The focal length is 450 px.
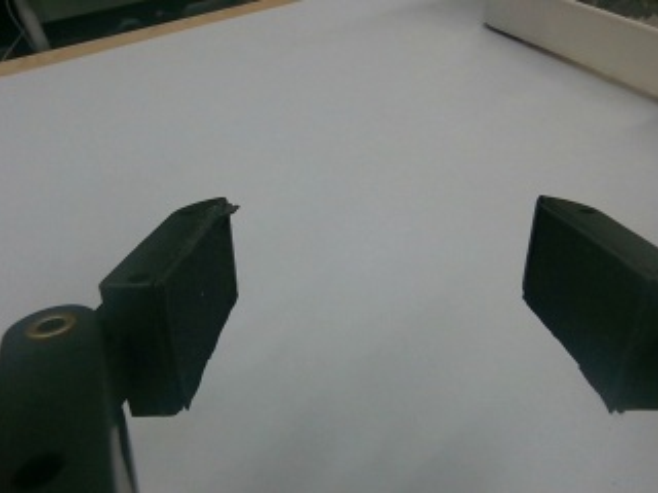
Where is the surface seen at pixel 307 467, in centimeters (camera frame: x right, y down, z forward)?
(-0.8, 8.0, 16.1)

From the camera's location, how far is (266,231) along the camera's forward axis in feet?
0.80

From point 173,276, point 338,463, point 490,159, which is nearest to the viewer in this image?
point 173,276

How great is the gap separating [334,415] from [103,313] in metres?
0.12

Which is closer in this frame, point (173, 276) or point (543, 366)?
point (173, 276)

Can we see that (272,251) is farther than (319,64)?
No

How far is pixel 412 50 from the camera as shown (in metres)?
0.41

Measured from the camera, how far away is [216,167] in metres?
0.28

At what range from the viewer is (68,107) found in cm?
32.9

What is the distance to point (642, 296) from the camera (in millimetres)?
72

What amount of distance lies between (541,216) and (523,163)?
21.8cm

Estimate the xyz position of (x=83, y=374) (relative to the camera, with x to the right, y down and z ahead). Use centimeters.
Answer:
(-3.4, 1.8, 6.3)

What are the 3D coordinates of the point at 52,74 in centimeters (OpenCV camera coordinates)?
(-22.0, -13.7, 36.3)

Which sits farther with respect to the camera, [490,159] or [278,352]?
[490,159]

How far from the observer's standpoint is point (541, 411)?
6.90 inches

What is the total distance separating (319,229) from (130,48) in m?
0.28

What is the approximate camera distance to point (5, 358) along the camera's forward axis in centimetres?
6.6

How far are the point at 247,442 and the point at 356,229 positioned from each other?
0.12 metres

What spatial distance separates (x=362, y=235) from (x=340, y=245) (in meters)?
0.01

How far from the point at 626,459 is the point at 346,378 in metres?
0.11

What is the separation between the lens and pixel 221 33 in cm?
42.5

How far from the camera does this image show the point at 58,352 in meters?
0.07

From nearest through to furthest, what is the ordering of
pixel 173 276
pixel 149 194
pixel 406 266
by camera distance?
pixel 173 276 < pixel 406 266 < pixel 149 194
